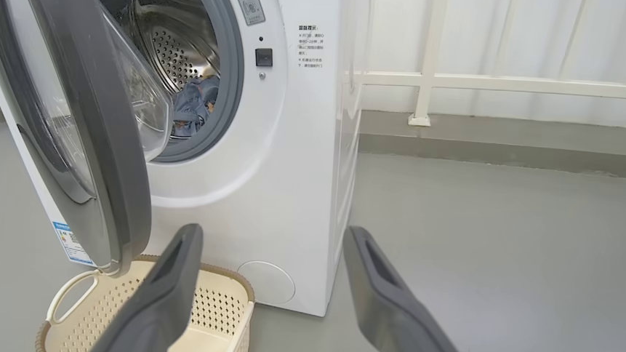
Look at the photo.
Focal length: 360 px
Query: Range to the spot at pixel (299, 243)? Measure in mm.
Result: 541
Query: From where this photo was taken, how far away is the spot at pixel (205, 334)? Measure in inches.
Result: 23.5
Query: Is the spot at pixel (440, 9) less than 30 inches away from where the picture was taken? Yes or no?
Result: no
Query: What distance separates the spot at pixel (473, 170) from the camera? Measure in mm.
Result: 1186
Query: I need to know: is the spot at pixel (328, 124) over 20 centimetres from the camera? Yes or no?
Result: yes
